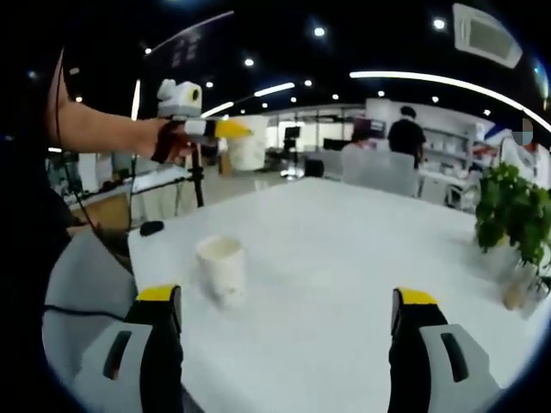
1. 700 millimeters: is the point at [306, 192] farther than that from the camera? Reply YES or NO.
YES
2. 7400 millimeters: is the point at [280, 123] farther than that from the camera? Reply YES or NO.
NO
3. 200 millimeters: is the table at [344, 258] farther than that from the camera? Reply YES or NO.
YES
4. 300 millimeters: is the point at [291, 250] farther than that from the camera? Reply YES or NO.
YES
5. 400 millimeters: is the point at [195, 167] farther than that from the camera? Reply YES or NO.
YES
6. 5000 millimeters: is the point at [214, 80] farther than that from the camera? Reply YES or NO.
NO
